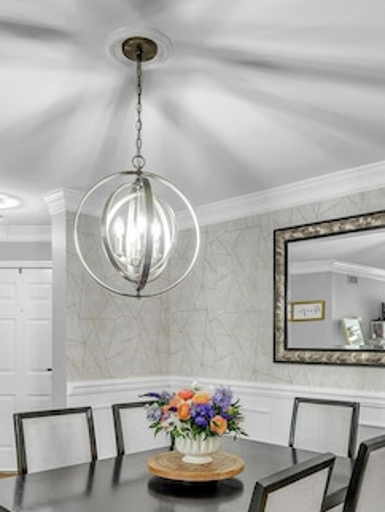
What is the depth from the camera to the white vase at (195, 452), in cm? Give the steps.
Opposite edges: (174, 449), (219, 449)
Physical size across the line of sight ≈ 18.2 cm
Apparent size = 219 - 174 = 45 px
Focal length ≈ 500 px
Depth = focal length · physical size / apparent size = 500 · 18.2 / 45 = 202.2 cm
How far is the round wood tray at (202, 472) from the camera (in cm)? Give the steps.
Opposite edges: (147, 465), (244, 467)
Physical size across the line of sight ≈ 38.9 cm
Apparent size = √((244 - 147)² + (467 - 465)²) = 97 px
Depth = focal length · physical size / apparent size = 500 · 38.9 / 97 = 200.5 cm
